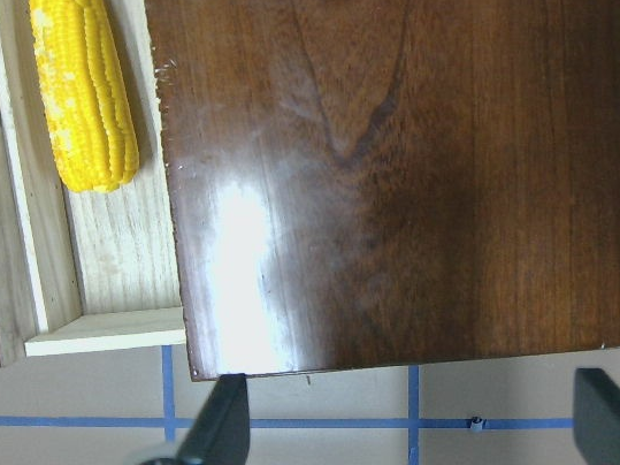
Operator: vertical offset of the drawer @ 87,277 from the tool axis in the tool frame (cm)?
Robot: Move 3.1 cm down.
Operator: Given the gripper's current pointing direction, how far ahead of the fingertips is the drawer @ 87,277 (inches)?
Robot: 8.7 in or so.
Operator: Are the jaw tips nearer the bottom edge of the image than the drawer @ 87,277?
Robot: Yes.
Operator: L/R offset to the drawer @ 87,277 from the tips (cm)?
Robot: 21.5 cm to the left or so.
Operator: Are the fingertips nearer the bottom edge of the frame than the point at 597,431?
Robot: No.
